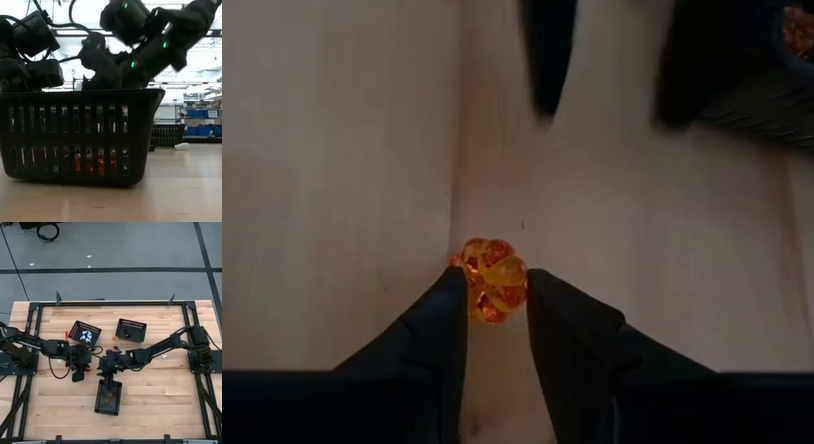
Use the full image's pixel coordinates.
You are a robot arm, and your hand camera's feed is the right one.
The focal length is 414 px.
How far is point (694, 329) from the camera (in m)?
0.144
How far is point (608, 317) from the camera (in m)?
0.077
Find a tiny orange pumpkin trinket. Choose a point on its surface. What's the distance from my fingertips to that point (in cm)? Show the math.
Where the fingertips would meet: pixel (505, 291), depth ≈ 11.0 cm
Tiny orange pumpkin trinket: pixel (489, 277), depth ≈ 11.1 cm
Forward = object depth - fingertip depth = 11.1 - 11.0 = 0.1 cm
Right of the fingertips ≈ -0.5 cm
Down from the fingertips ≈ -0.3 cm
Total distance = sqrt(forward^2 + right^2 + down^2) = sqrt(0.1^2 + (-0.5)^2 + (-0.3)^2) = 0.6 cm
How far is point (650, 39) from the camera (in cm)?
16.5
